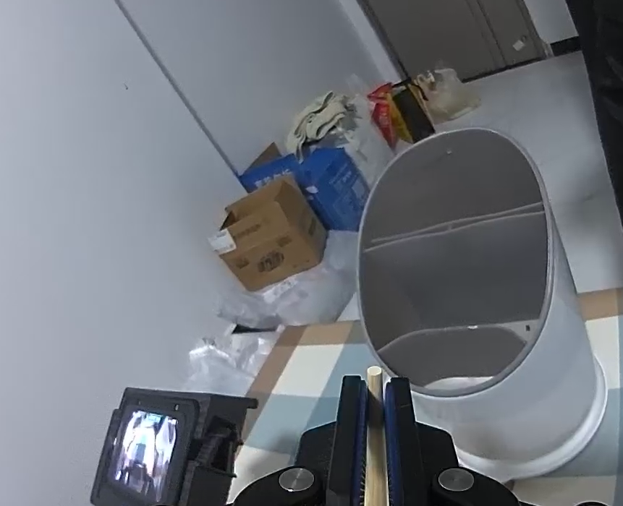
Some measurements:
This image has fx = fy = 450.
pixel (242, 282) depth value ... 4.4 feet
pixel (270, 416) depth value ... 1.3 feet
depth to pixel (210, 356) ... 3.7 feet
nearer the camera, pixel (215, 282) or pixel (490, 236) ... Pixel (490, 236)
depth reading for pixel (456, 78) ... 6.3 feet
